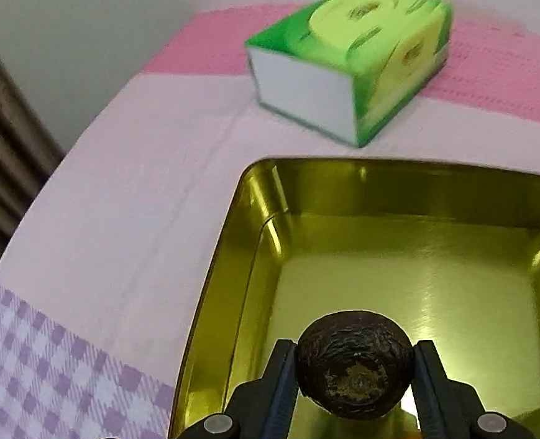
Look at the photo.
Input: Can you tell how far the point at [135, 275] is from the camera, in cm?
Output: The depth is 22.9 centimeters.
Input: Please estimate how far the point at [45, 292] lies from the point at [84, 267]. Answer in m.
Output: Approximately 0.041 meters.
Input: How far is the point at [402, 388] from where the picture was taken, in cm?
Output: I'd say 10.1 centimeters.
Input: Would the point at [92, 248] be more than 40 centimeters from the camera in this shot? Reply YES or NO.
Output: NO
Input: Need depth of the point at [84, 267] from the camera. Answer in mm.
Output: The point at [84, 267] sits about 244 millimeters away.
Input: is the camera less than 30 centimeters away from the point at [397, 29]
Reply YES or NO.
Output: YES
